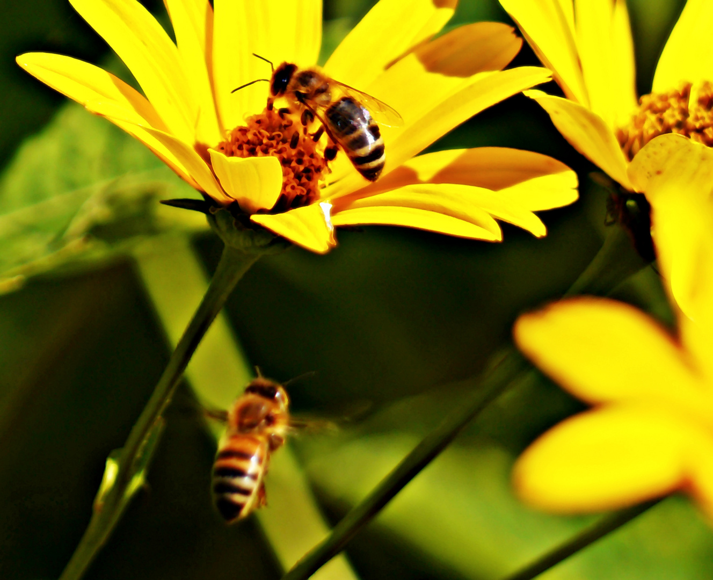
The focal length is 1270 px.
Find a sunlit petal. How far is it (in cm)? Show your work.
Location: (490, 175)
Endpoints: (351, 194), (576, 181)
Apparent size = sqrt((576 - 351)^2 + (194 - 181)^2) = 225 px
True size: about 2.2 cm
Distance from the camera = focal length * true size / apparent size = 1270 * 2.2 / 225 = 12.4 cm
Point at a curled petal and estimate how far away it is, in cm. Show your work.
Location: (609, 354)
Endpoints: (517, 320), (706, 390)
Apparent size = sqrt((706 - 517)^2 + (390 - 320)^2) = 202 px
True size: about 1.6 cm
Distance from the camera = focal length * true size / apparent size = 1270 * 1.6 / 202 = 10.1 cm
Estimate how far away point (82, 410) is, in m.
0.17
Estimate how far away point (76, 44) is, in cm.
15.9
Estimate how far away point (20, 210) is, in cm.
15.6
